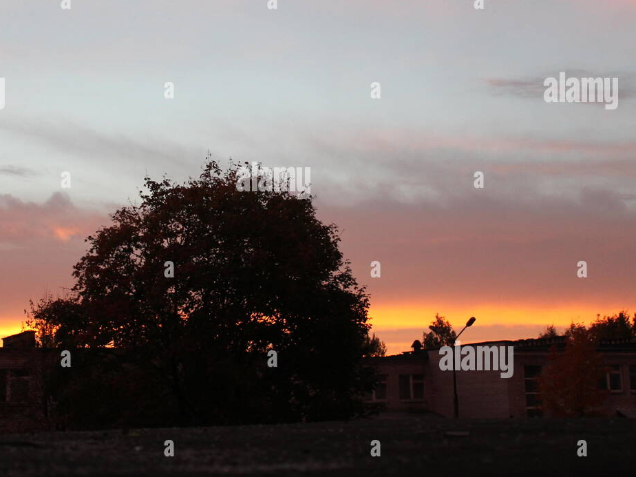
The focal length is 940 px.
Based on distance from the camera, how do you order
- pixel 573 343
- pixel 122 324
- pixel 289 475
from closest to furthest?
1. pixel 289 475
2. pixel 122 324
3. pixel 573 343

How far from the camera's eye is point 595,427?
690 inches

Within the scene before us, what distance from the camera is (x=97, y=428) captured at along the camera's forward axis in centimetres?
4777

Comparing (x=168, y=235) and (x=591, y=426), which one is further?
(x=168, y=235)

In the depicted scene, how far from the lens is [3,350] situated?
73.2 metres

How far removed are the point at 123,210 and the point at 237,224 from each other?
7.43 metres

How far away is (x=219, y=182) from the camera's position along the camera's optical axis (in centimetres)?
5030

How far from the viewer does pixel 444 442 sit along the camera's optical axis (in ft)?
43.7

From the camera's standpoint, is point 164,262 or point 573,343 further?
point 573,343

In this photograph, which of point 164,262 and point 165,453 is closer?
point 165,453

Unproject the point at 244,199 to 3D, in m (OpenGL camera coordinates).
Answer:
(-3.85, 2.02, -49.08)

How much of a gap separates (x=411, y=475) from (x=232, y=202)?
39.1m

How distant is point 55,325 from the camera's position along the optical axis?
48947 millimetres

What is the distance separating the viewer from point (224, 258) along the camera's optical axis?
46.9 metres

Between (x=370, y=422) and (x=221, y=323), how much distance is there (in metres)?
27.5

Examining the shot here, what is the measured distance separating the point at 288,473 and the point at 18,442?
14.8ft

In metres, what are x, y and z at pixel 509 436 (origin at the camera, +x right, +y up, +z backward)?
(2.85, -2.96, -14.24)

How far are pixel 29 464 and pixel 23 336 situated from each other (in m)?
71.7

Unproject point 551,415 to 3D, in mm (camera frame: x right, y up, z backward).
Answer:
(19435, -14724, -79587)

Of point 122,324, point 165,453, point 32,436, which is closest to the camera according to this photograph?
point 165,453

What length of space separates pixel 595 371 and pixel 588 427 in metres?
62.0

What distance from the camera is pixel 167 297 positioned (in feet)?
152

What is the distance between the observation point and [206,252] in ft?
154
